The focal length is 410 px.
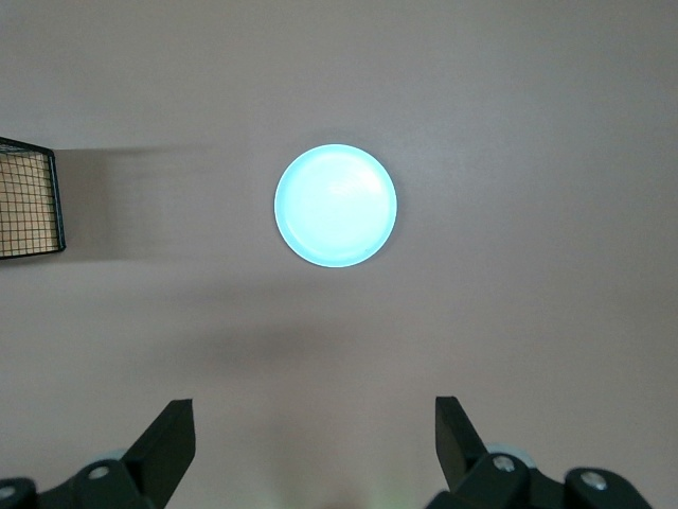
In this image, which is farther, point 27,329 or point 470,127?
point 27,329

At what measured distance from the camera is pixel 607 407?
668mm

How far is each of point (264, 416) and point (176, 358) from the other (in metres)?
0.172

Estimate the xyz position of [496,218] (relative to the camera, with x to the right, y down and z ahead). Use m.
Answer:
(0.240, -0.058, 0.635)

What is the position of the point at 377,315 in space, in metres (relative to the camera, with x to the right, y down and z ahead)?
(0.057, 0.094, 0.655)

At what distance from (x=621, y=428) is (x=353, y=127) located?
0.657m

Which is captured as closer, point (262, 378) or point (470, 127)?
point (470, 127)

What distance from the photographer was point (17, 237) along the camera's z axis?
2.033ft

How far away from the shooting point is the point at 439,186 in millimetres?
631

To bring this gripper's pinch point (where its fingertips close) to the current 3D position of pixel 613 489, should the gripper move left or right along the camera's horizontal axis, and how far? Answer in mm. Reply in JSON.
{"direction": "right", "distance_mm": 72}

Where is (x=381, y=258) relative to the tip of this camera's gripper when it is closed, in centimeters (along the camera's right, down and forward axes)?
(7.4, -5.7, 48.1)

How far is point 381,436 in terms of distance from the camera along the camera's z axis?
2.222ft

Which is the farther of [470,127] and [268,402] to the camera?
[268,402]

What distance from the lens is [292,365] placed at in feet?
2.183

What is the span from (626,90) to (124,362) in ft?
2.931

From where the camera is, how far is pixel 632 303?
0.648 m

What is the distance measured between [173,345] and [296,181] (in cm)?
33.1

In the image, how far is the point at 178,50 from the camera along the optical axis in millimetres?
612

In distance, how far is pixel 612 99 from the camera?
24.12 inches

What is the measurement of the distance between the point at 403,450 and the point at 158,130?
2.115 feet

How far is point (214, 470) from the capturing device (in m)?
0.687

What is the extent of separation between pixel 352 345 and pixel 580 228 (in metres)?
0.402

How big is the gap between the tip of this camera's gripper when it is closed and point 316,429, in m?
0.563

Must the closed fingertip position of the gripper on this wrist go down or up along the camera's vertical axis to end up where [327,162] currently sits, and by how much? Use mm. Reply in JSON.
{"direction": "up", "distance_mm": 202}

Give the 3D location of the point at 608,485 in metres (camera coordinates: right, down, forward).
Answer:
(0.061, 0.052, 0.093)
